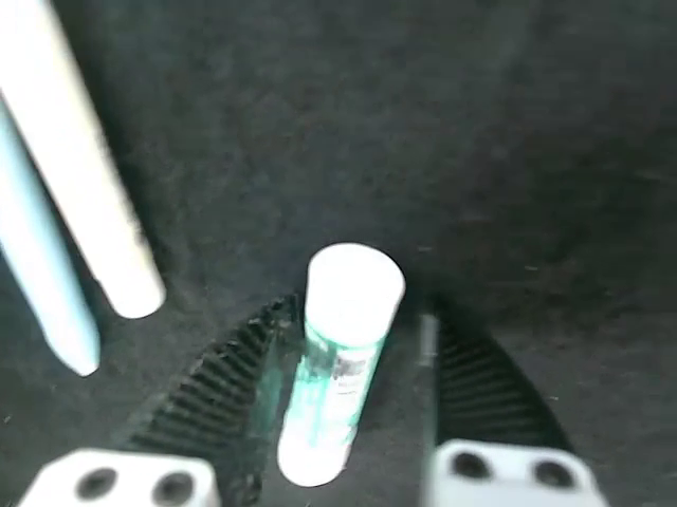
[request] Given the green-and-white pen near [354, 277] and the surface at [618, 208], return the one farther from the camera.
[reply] green-and-white pen near [354, 277]
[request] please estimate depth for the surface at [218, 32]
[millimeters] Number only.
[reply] 84
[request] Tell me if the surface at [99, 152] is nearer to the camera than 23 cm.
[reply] Yes
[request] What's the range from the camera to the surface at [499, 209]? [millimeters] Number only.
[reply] 96
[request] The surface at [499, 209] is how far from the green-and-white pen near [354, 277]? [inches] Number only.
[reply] 1.4
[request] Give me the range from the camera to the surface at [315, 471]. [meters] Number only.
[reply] 0.149
